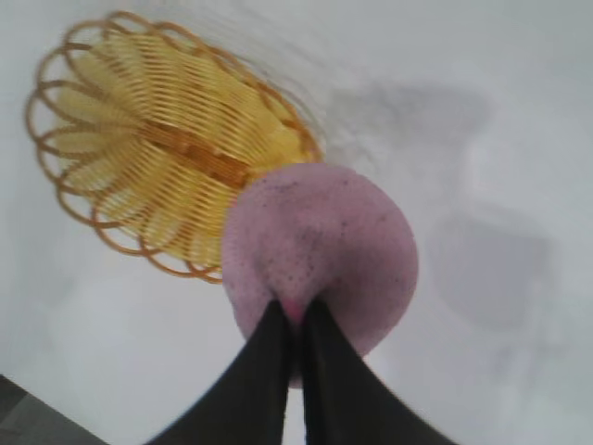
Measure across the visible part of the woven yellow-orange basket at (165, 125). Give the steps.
Actual size: about 12.3 cm
Edge pixels: (90, 225), (227, 53)
Size in pixels = sqrt((227 - 90)^2 + (225 - 53)^2) = 220 px
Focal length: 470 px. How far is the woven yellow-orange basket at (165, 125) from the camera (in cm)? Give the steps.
Depth = focal length * actual size / size in pixels = 470 * 12.3 / 220 = 26.3 cm
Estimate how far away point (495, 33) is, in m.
0.24
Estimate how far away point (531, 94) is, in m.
0.24
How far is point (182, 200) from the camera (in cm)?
27.2
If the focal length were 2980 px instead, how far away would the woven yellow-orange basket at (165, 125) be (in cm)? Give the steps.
Depth = focal length * actual size / size in pixels = 2980 * 12.3 / 220 = 166.6 cm
